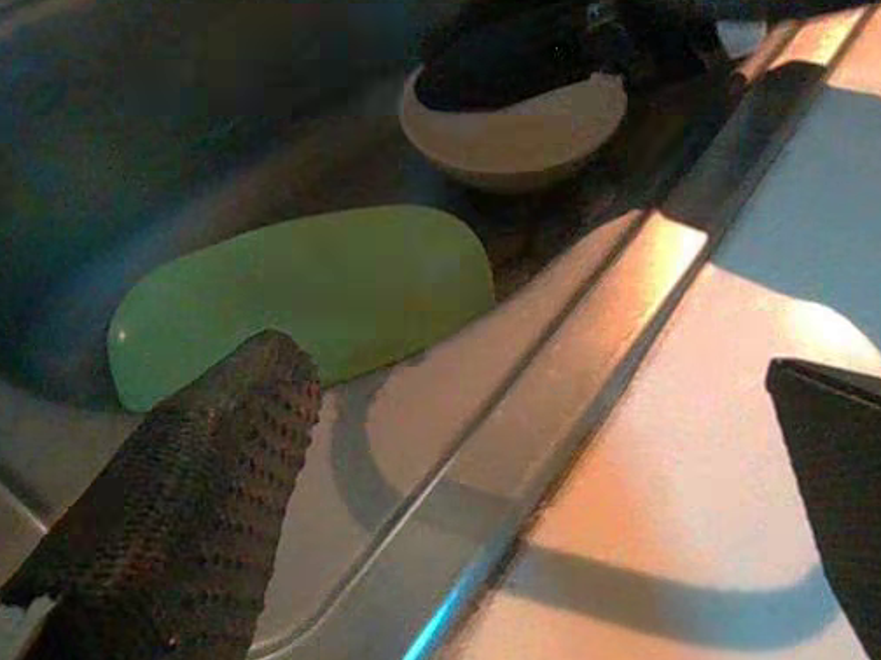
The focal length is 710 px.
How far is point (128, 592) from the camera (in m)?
0.058
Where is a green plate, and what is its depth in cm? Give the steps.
Location: (364, 285)
Endpoints: (108, 353), (486, 258)
Span in the image = √((486 - 108)² + (353 - 258)²) = 390 px
Physical span ≈ 23.1 cm
Distance from the camera = focal length · physical span / span in the image = 710 · 23.1 / 390 = 42.1 cm
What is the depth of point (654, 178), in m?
0.210
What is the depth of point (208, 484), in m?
0.070
